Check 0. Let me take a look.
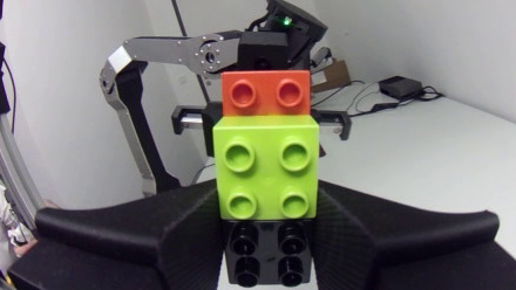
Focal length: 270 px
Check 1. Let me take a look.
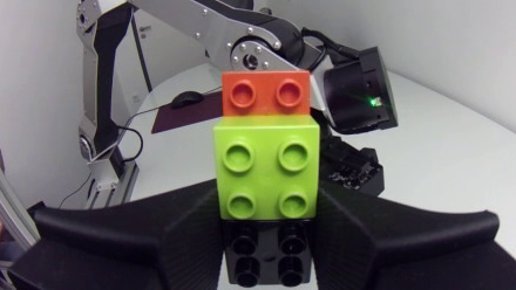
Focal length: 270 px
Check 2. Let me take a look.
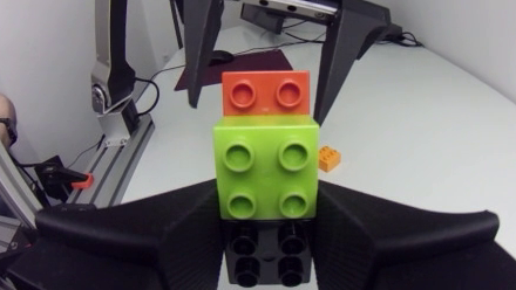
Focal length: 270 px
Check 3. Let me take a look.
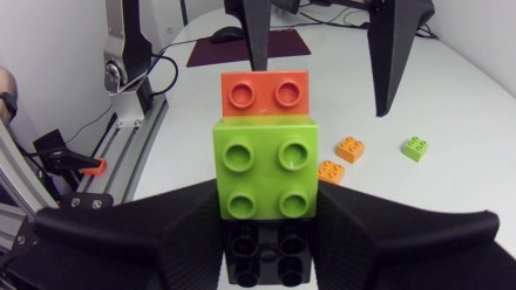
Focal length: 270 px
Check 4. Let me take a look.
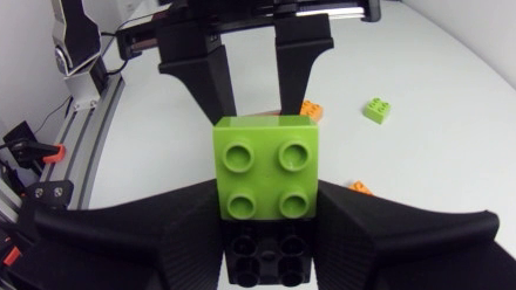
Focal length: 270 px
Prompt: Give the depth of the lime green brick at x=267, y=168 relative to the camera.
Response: 8.4 cm

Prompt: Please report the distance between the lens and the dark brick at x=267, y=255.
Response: 9.3 cm

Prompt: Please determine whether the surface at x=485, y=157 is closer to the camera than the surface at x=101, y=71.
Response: yes

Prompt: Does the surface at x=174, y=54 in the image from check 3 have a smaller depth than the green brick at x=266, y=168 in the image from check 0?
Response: no

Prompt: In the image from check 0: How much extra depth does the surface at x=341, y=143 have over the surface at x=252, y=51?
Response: 62.6 cm

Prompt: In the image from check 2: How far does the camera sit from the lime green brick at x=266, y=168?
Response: 8.3 cm

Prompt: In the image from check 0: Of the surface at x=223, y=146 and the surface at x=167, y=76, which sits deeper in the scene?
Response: the surface at x=167, y=76

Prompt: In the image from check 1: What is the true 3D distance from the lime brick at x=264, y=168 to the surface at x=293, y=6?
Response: 198.2 cm

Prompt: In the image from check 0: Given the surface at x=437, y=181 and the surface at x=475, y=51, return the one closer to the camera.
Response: the surface at x=437, y=181

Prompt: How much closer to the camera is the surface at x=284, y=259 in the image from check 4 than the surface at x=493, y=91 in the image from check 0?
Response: 45.6 cm

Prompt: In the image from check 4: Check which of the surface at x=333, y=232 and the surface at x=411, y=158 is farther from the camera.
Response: the surface at x=411, y=158

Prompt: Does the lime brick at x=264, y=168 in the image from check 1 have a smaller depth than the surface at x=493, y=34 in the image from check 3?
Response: yes

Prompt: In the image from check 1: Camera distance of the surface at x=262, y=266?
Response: 9.5 cm

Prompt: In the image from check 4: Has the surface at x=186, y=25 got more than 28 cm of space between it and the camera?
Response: no

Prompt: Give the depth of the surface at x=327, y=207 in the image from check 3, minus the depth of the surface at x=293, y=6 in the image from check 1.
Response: -168.8 cm

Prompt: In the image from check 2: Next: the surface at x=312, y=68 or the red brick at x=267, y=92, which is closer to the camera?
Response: the red brick at x=267, y=92

